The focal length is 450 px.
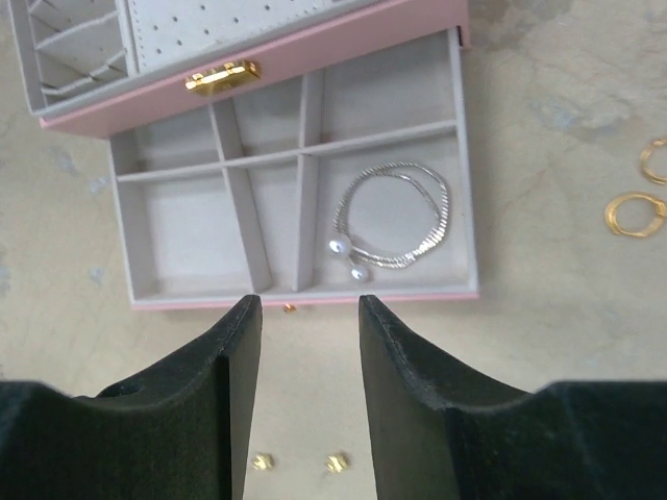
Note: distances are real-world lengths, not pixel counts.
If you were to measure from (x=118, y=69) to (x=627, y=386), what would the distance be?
261 mm

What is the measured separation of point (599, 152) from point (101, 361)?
0.363 m

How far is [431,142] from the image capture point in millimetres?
248

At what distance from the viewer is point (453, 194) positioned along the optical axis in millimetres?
248

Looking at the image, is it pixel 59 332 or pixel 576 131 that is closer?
pixel 576 131

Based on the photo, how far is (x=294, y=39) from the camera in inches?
7.80

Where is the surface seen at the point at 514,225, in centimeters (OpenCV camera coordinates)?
(9.7, -1.3, 24.8)

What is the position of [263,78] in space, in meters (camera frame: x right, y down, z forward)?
(-0.036, -0.088, 0.232)

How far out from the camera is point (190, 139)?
0.294 metres

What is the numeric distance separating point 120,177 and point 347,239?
0.153 meters

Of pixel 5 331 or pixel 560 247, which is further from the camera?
pixel 5 331

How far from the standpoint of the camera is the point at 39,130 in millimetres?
347

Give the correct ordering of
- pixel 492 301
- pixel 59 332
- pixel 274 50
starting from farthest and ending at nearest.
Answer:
pixel 59 332, pixel 492 301, pixel 274 50

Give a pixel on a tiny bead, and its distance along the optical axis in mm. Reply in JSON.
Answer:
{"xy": [289, 307], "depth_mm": 270}

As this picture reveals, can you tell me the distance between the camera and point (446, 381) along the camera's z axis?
0.256 feet

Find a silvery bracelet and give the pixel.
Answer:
(393, 214)

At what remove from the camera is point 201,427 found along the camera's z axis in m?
0.067

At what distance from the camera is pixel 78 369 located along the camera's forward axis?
1.161 ft

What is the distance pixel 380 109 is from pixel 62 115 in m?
0.175
